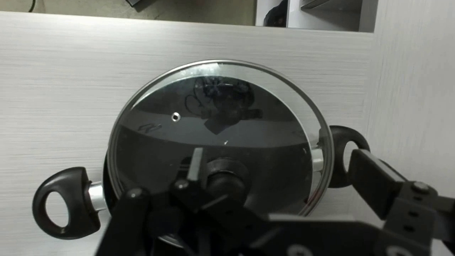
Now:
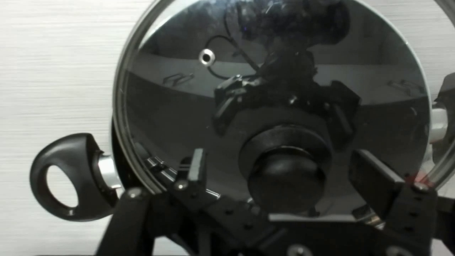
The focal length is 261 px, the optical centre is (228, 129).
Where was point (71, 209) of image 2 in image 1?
[62, 228]
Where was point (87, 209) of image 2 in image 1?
[76, 228]
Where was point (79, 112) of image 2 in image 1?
[65, 153]
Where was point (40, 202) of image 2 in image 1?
[38, 222]
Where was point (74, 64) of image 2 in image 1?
[66, 115]
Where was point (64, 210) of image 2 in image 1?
[57, 229]
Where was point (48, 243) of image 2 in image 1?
out of view
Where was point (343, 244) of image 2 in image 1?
on the gripper
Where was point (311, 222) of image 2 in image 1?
on the gripper
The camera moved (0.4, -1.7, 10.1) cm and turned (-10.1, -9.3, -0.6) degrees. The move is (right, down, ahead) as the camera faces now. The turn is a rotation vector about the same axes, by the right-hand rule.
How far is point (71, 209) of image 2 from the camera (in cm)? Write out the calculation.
Same point in image 1: (62, 228)
Lens distortion: small
Without the rotation = (62, 228) rotated by (10.1, 9.3, 0.6) degrees = (122, 171)
Disparity in x = 122 - 71 = 51 px
Pixels from centre = 122 - 228 = -106 px
Depth = (focal length * move right - pixels from centre * move ahead) / disparity = (261 * 0.4 - (-106) * 10.1) / 51 = (104.4 - (-1070.6)) / 51 = 1175 / 51 = 23.0 cm
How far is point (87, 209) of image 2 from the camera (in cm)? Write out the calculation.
Same point in image 1: (76, 228)
Lens distortion: small
Without the rotation = (76, 228) rotated by (10.1, 9.3, 0.6) degrees = (133, 172)
Disparity in x = 133 - 87 = 46 px
Pixels from centre = 133 - 228 = -95 px
Depth = (focal length * move right - pixels from centre * move ahead) / disparity = (261 * 0.4 - (-95) * 10.1) / 46 = (104.4 - (-959.5)) / 46 = 1063.9 / 46 = 23.1 cm
